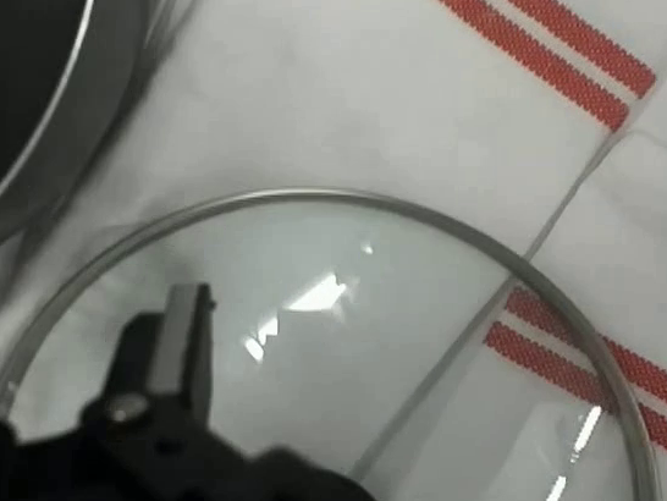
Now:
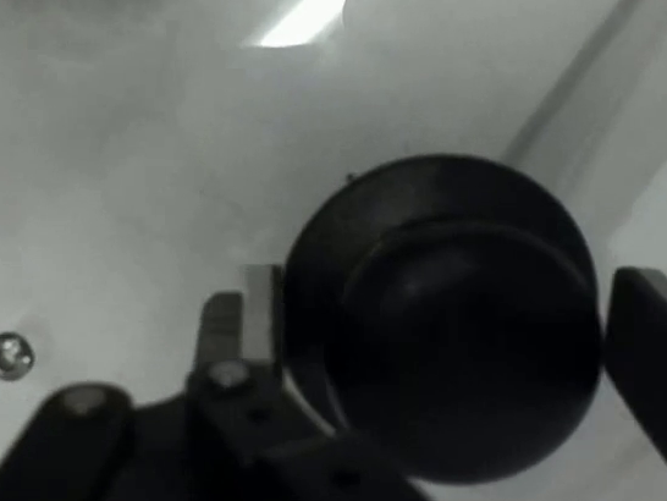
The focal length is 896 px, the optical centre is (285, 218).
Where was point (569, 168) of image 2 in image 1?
[404, 465]
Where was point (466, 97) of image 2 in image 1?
[342, 421]
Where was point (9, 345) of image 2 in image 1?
out of view
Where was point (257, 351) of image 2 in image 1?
on the gripper
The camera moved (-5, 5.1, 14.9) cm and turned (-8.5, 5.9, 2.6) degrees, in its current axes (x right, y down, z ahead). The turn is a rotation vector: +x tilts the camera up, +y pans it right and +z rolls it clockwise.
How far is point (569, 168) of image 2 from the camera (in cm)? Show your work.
Same point in image 1: (404, 465)
Lens distortion: small
Corrected for the turn = (404, 465) rotated by (8.5, -5.9, -2.6) degrees = (317, 322)
Parallax in x = 317 − 569 = -252 px
Pixels from centre = 317 − 285 = 32 px
Depth = (focal length × move right − pixels from centre × move ahead) / parallax = (896 × (-5) − 32 × 14.9) / (-252) = (-4480 − 476.8) / (-252) = -4956.8 / (-252) = 19.7 cm
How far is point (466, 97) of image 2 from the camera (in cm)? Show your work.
Same point in image 1: (342, 421)
Lens distortion: small
Corrected for the turn = (342, 421) rotated by (8.5, -5.9, -2.6) degrees = (255, 284)
Parallax in x = 255 − 466 = -211 px
Pixels from centre = 255 − 285 = -30 px
Depth = (focal length × move right − pixels from centre × move ahead) / parallax = (896 × (-5) − (-30) × 14.9) / (-211) = (-4480 − (-447)) / (-211) = -4033 / (-211) = 19.1 cm
